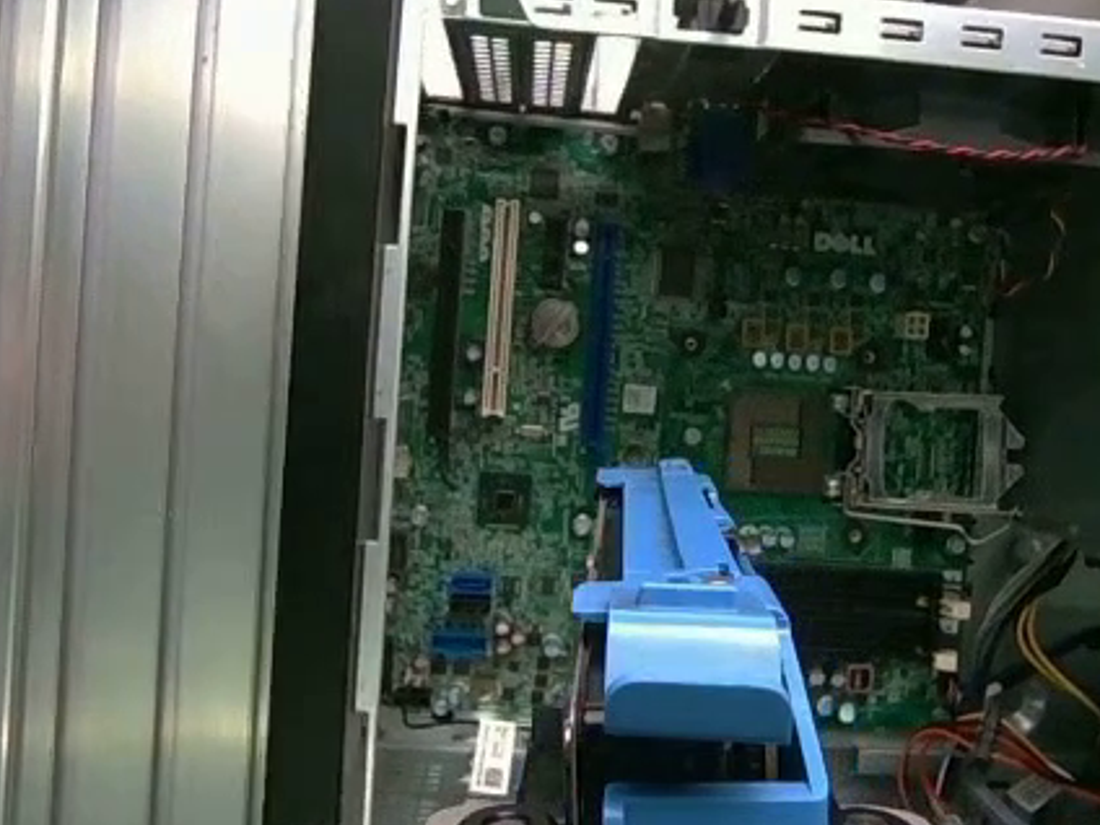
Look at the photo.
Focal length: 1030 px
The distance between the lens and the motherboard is 41.8 centimeters.
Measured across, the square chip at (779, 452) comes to 4.3 centimeters.
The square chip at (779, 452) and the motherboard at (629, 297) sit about 8.9 centimeters from each other.
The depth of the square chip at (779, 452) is 42.2 centimeters.
